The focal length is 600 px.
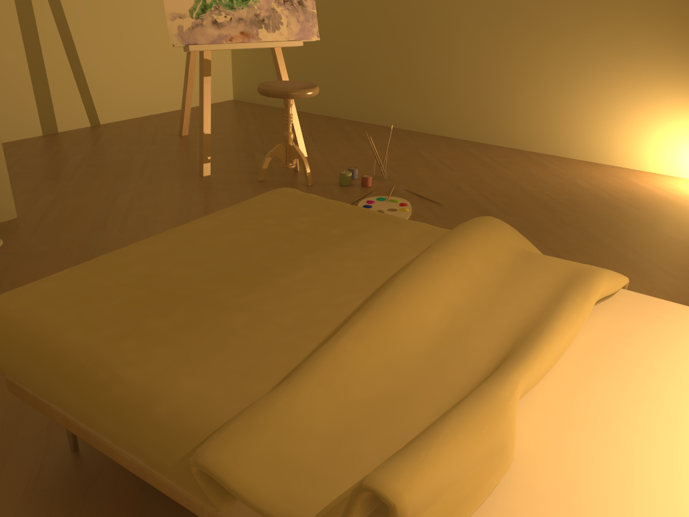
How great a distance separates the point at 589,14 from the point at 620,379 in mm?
3429

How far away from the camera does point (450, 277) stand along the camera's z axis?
1.41 metres

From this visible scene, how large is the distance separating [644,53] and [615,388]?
3.35 metres

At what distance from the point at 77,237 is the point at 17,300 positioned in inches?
57.8

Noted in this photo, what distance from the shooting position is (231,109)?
5430 mm

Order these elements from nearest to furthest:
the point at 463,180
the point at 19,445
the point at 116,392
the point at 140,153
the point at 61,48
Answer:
the point at 116,392 → the point at 19,445 → the point at 463,180 → the point at 140,153 → the point at 61,48

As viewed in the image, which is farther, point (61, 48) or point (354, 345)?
point (61, 48)

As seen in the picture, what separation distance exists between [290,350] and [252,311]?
180mm

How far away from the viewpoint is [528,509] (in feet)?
2.94

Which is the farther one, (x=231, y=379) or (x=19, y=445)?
(x=19, y=445)

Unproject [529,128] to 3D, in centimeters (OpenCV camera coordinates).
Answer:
(136, -95, 437)

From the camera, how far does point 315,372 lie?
103 cm

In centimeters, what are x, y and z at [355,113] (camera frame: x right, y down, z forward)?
(10, -125, 515)

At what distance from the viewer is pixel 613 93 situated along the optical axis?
3983mm

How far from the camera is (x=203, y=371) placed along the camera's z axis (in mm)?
1113

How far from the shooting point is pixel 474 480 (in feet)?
2.86

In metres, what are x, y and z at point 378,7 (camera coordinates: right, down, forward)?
(0.27, -1.98, 4.70)

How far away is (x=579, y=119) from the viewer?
13.6 ft

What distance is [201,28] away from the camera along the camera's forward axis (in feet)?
11.1

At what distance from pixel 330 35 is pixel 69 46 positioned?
2.03 meters

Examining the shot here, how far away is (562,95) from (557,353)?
3466 mm

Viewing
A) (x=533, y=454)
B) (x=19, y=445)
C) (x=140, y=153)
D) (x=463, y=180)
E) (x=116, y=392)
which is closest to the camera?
(x=533, y=454)

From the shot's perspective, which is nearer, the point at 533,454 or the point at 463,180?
the point at 533,454
